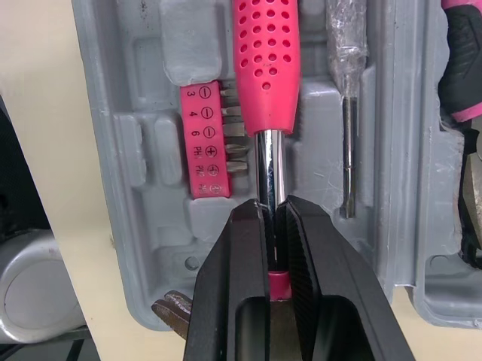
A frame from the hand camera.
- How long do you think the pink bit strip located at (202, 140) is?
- 0.046 meters
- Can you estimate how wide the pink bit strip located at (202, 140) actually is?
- 0.016 meters
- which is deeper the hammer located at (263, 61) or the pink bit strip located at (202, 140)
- the pink bit strip
